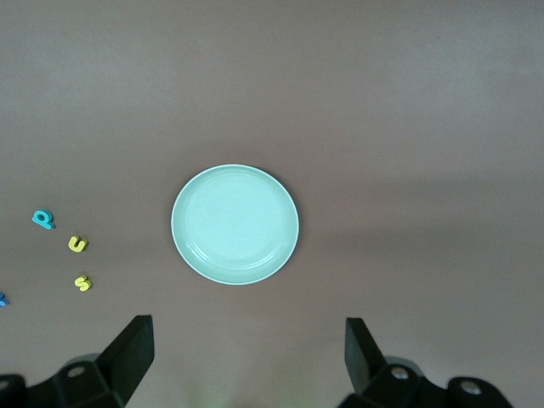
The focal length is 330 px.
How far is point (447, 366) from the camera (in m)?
0.608
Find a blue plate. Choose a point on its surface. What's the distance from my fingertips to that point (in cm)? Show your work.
Where the fingertips would meet: at (252, 325), depth ≈ 16.4 cm
Blue plate: at (235, 217), depth ≈ 52.9 cm
Forward = object depth - fingertip depth = 52.9 - 16.4 = 36.5 cm
Right of the fingertips ≈ -5.2 cm
Down from the fingertips ≈ -4.1 cm
Distance = √(forward² + right² + down²) = √(36.5² + (-5.2)² + (-4.1)²) = 37.1 cm
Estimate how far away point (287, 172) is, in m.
0.514
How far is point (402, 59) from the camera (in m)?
0.470
